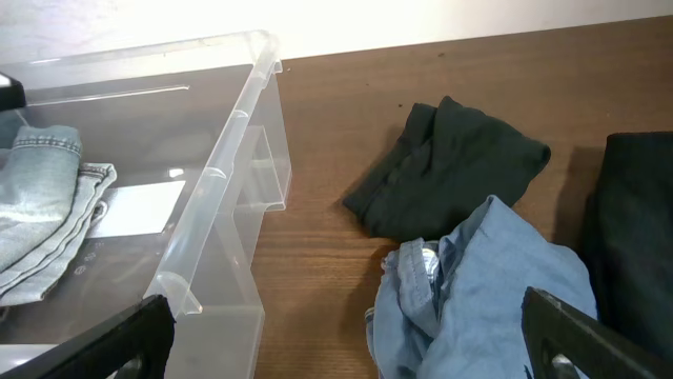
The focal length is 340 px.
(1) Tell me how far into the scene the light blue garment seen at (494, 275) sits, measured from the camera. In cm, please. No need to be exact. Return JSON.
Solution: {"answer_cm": 19}
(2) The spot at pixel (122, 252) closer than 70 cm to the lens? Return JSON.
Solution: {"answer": true}
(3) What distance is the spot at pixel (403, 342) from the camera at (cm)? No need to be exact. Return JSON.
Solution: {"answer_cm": 20}
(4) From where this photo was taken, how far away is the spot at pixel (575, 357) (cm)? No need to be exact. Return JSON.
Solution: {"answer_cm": 7}
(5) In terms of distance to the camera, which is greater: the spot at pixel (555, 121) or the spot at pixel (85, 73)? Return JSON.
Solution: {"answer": "spot at pixel (555, 121)"}
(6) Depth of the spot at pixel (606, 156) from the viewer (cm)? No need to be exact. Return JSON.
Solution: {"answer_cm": 28}
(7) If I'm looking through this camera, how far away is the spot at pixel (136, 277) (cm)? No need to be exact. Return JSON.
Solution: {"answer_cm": 29}
